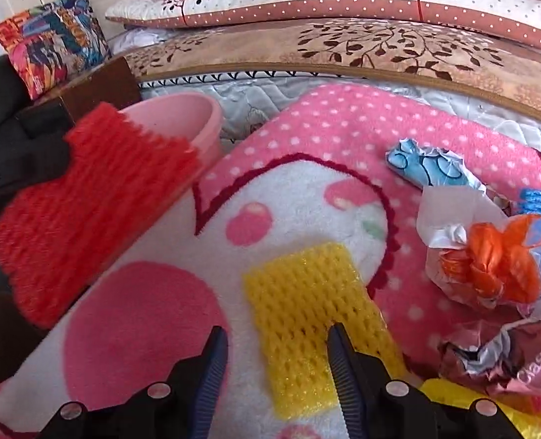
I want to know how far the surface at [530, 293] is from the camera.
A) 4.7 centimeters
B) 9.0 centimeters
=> B
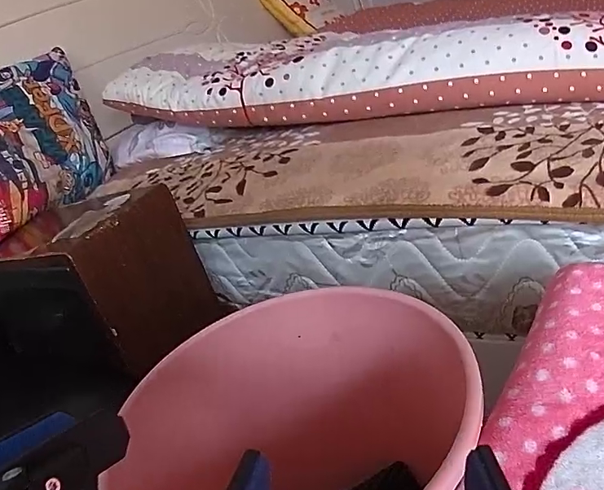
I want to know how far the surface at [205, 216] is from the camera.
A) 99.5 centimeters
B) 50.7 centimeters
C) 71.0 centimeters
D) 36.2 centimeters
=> C
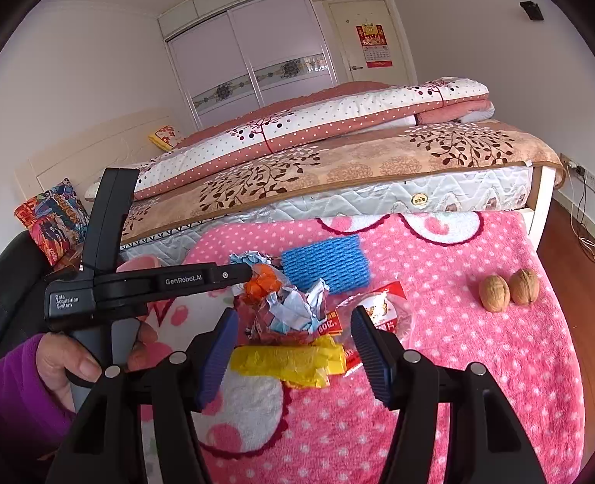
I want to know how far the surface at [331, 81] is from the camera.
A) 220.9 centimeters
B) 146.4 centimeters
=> A
